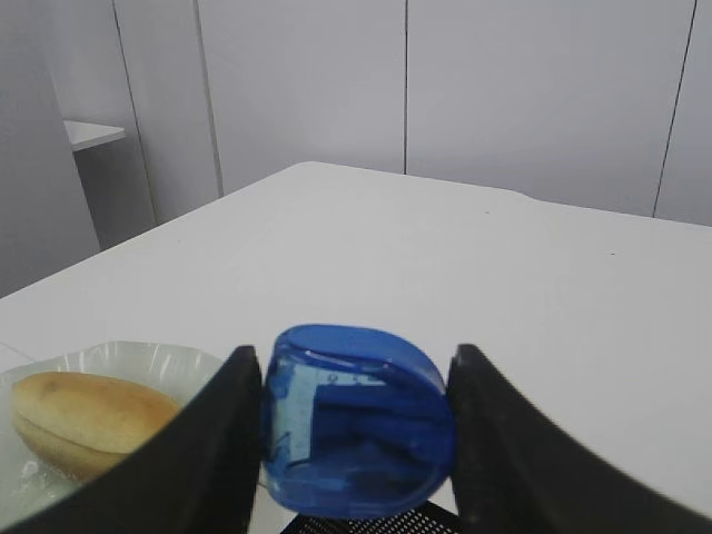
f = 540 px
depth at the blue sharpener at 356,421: 0.10 meters.
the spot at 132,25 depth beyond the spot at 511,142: 0.39 meters.
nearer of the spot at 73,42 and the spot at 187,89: The spot at 187,89.
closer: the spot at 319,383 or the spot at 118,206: The spot at 319,383.
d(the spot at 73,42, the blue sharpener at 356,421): 1.64 meters.
